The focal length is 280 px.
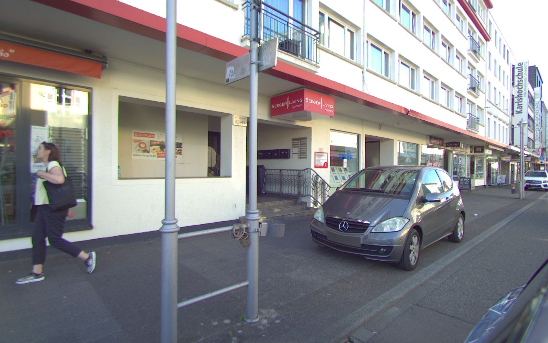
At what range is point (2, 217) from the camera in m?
4.85

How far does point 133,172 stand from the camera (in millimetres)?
7297

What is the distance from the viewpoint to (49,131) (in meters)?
4.67

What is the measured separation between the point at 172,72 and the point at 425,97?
16.4 m

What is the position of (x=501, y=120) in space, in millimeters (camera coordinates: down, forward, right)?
(-4731, 29145, 23726)

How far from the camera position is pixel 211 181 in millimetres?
6599

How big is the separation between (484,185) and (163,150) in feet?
89.4

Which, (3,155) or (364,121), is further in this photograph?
(364,121)

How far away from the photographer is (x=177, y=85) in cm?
224

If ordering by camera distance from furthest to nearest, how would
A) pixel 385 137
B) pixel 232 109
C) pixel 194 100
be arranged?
pixel 385 137
pixel 232 109
pixel 194 100

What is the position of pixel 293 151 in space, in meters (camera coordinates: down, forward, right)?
(-0.55, 9.65, 0.78)

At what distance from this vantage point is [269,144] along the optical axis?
1054cm

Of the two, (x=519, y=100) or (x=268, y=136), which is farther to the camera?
(x=519, y=100)

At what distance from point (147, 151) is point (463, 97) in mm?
22895

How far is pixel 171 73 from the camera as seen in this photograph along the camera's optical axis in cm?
218

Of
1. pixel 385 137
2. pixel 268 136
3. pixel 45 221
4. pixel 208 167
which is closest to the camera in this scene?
pixel 45 221

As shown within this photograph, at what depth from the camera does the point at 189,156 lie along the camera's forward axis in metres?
8.25

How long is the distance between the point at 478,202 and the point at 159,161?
1374 cm

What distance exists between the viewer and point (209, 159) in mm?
8912

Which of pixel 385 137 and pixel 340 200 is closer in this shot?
pixel 340 200

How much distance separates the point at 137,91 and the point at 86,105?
0.91 meters

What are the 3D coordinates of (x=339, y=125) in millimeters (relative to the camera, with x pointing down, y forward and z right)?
(-1462, 10027, 2463)

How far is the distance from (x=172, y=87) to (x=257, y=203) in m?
6.16
